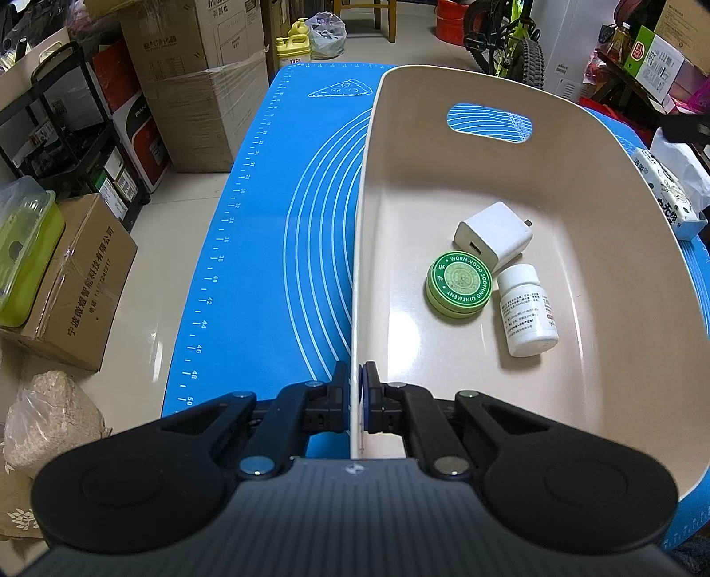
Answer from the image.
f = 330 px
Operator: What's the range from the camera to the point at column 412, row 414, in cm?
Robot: roughly 7.9 cm
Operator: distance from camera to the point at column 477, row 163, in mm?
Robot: roughly 280 mm
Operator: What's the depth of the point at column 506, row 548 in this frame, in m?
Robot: roughly 0.035 m
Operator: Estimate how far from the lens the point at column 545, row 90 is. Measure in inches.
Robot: roughly 45.8 in
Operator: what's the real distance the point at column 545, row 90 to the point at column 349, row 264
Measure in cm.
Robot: roughly 156.9 cm
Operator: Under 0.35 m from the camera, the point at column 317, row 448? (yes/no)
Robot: yes
